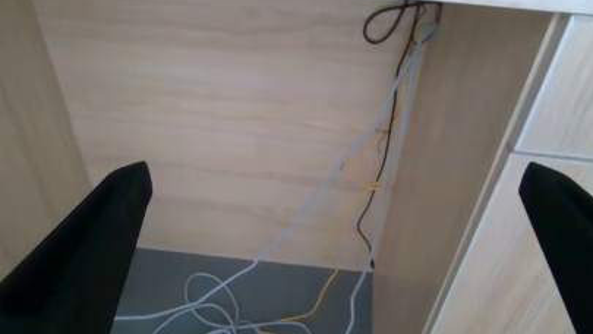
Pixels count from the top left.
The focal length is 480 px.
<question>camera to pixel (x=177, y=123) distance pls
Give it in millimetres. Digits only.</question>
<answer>1069</answer>
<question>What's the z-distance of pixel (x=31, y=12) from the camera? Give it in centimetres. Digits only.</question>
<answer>92.9</answer>
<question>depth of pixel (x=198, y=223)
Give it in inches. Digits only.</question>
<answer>49.5</answer>
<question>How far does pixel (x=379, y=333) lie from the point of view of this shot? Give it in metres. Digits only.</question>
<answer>1.039</answer>
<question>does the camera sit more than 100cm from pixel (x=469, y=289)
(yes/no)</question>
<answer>No</answer>
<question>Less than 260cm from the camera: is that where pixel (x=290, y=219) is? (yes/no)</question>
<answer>Yes</answer>
